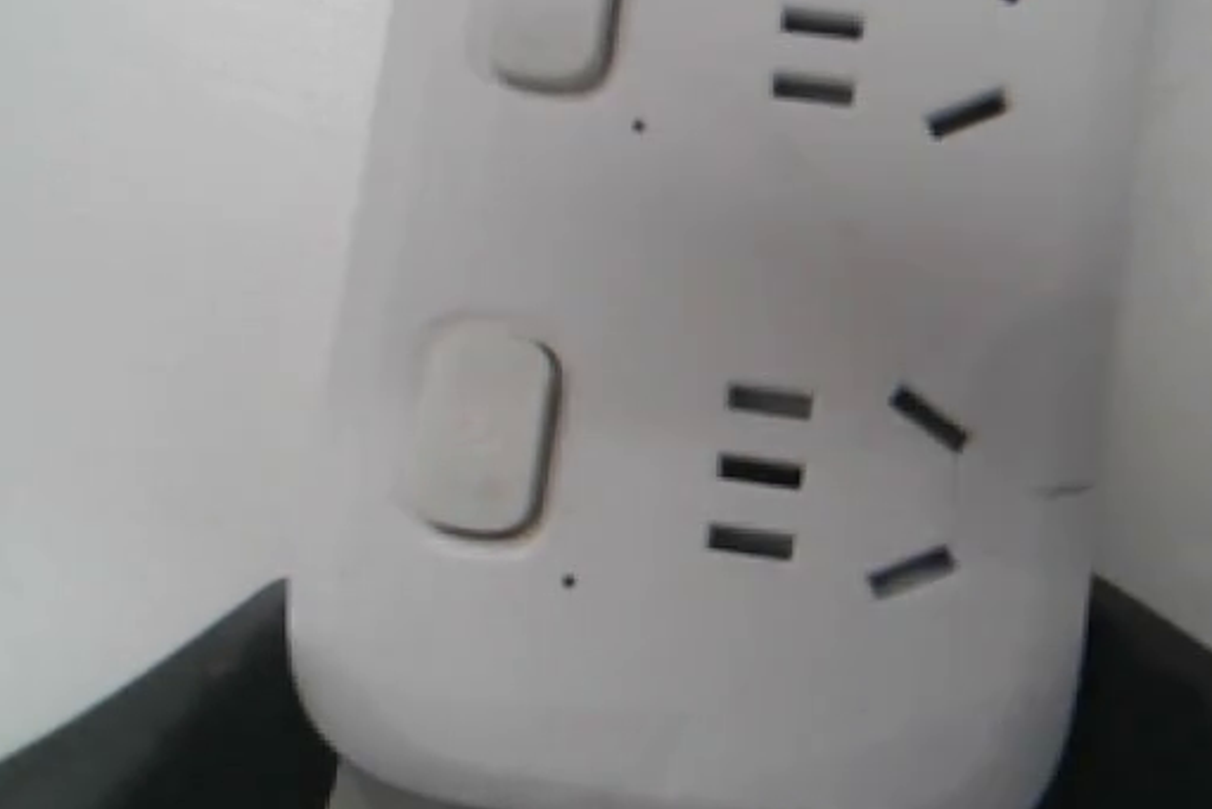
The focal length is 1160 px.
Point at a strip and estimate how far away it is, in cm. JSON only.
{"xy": [703, 663], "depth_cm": 9.6}
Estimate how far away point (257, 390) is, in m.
0.13
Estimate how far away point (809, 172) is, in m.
0.10
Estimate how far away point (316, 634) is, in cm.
9.8
